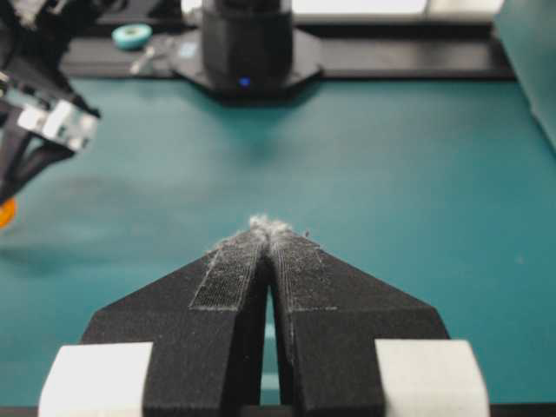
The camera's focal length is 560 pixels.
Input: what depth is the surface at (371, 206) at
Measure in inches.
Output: It's roughly 17.8 inches from the lens.
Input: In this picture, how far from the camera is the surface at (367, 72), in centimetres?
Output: I'd estimate 62.9 centimetres.
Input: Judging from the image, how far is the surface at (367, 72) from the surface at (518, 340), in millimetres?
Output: Just about 370 millimetres.
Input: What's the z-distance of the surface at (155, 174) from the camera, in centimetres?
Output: It's 47.3 centimetres away.
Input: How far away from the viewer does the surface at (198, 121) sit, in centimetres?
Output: The surface at (198, 121) sits about 54.6 centimetres away.
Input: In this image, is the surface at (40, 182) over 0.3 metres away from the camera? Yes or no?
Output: Yes
